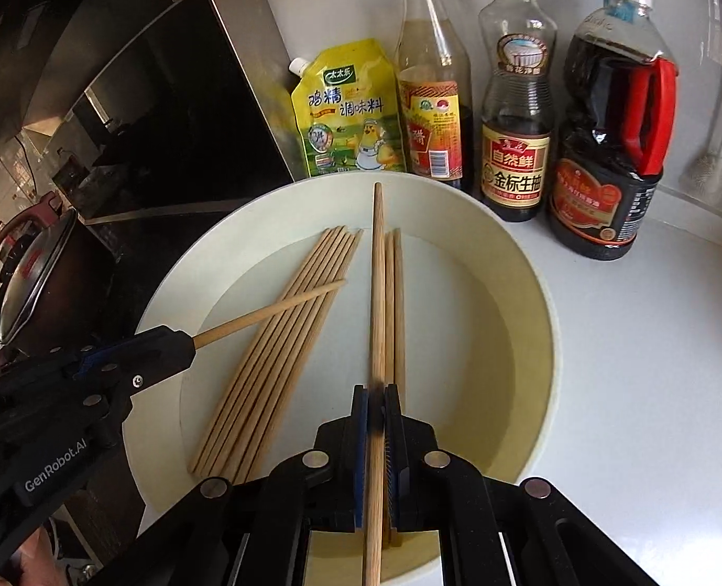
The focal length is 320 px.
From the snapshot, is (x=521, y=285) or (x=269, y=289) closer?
(x=521, y=285)

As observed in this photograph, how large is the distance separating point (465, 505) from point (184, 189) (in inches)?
20.79

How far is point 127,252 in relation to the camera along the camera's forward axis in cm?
36.9

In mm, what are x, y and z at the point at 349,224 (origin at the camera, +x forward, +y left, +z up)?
(287, 10, 61)

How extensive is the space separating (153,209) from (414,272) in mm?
532

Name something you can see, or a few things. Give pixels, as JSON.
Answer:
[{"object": "white counter", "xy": [660, 358]}]

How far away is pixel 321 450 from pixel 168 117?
0.426 metres

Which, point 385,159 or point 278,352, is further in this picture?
point 385,159

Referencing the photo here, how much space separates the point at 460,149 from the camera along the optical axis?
264 mm

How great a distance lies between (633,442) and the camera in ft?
0.488

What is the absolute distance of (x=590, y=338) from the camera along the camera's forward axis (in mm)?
204

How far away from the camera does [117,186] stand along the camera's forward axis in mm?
482

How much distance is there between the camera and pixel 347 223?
287 mm

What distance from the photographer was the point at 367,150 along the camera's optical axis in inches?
13.17

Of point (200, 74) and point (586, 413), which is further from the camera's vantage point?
point (200, 74)

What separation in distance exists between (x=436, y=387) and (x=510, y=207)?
18.7cm

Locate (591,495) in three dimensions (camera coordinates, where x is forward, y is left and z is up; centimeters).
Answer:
(14.0, -15.2, -13.0)

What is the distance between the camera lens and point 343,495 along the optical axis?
6.7 centimetres
